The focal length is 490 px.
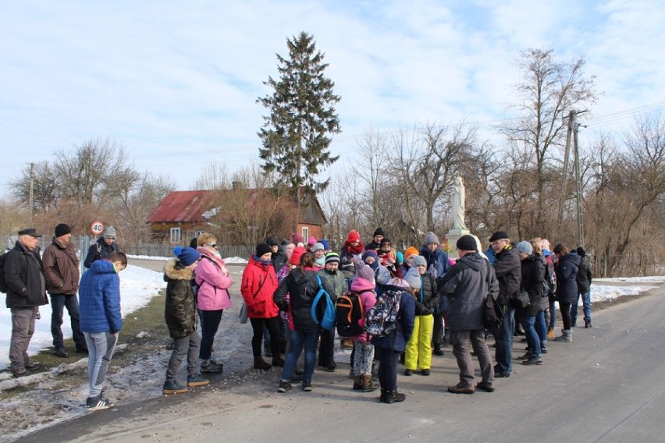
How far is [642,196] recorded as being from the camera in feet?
106

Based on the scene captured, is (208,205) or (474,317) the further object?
(208,205)

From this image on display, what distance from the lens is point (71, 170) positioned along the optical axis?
45.7 meters

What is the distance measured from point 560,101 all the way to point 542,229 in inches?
412

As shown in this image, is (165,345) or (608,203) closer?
(165,345)

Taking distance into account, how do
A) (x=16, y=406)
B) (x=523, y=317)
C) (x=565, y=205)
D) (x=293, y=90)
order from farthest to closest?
(x=293, y=90) > (x=565, y=205) > (x=523, y=317) > (x=16, y=406)

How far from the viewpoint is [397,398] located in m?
5.38

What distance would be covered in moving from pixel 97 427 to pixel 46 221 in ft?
106

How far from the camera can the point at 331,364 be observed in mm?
6789

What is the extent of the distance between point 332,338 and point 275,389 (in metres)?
1.15

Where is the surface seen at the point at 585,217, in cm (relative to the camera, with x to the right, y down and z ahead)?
(1608, -27, 3109)

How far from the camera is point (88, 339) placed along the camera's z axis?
5.38 metres

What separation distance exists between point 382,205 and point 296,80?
11457mm

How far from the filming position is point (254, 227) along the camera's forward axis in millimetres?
36812

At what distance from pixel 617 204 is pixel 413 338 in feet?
101

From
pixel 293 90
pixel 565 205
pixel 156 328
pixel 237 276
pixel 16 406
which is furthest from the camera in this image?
pixel 293 90

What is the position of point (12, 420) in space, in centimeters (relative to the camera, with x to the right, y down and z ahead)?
(-315, 196, 482)

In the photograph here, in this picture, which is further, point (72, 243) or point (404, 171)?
point (404, 171)

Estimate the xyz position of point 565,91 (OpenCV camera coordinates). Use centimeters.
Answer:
(1511, -843, 3177)

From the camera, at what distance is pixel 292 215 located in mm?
36406

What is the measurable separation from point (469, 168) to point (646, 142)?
12.9 meters

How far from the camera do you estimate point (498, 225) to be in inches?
1135

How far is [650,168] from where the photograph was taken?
3269 centimetres
